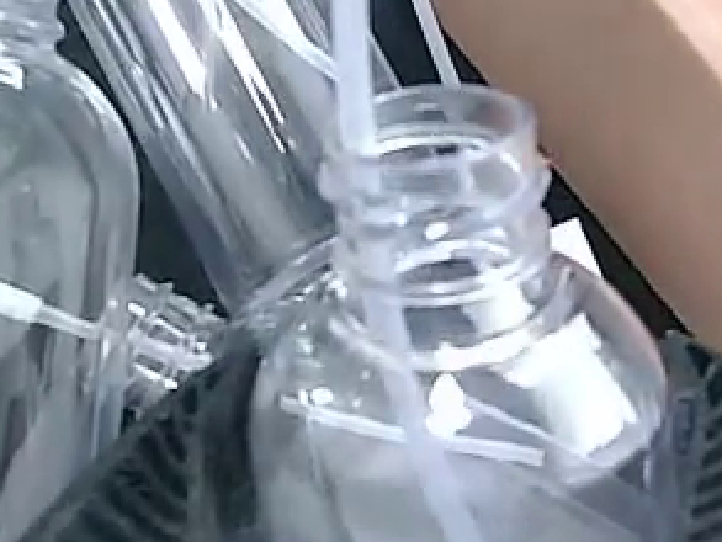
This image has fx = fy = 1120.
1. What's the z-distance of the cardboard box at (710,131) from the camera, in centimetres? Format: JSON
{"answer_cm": 18.2}
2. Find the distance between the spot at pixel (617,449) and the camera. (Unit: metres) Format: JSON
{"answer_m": 0.107}
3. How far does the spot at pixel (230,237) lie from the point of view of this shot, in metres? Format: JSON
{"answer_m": 0.182}
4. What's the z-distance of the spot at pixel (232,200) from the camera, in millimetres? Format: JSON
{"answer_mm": 181}
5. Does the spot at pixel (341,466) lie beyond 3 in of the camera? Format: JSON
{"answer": true}
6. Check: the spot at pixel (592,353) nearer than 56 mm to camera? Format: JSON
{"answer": false}
